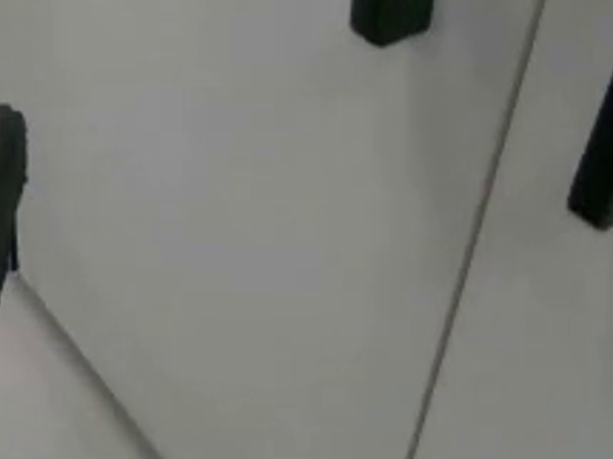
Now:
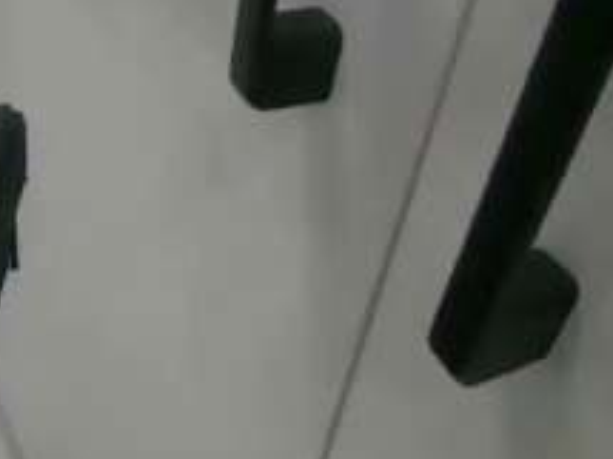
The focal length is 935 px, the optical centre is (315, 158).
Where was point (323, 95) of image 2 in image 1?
[423, 27]
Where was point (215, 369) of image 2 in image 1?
[330, 270]
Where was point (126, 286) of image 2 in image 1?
[223, 216]
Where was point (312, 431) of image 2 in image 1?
[436, 303]
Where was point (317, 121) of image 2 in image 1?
[421, 49]
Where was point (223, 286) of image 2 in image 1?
[333, 200]
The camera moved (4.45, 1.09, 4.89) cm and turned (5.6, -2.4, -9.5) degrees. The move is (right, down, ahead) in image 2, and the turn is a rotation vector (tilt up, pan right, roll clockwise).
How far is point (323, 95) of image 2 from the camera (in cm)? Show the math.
Match in image 1: (423, 27)
Lens distortion: small
Corrected for the turn = (423, 27) rotated by (-5.6, 2.4, 9.5) degrees = (474, 141)
Shift in x = 474 − 323 = 151 px
Pixels from centre = 474 − 315 = 159 px
Depth = (focal length × move right − pixels from centre × move ahead) ÷ shift = (935 × 4.45 − 159 × 4.89) ÷ 151 = (4160.75 − 777.51) ÷ 151 = 3383.24 ÷ 151 = 22.4 cm
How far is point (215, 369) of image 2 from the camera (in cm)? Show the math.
Match in image 1: (330, 270)
Lens distortion: small
Corrected for the turn = (330, 270) rotated by (-5.6, 2.4, 9.5) degrees = (343, 368)
Shift in x = 343 − 215 = 128 px
Pixels from centre = 343 − 315 = 28 px
Depth = (focal length × move right − pixels from centre × move ahead) ÷ shift = (935 × 4.45 − 28 × 4.89) ÷ 128 = (4160.75 − 136.92) ÷ 128 = 4023.83 ÷ 128 = 31.4 cm
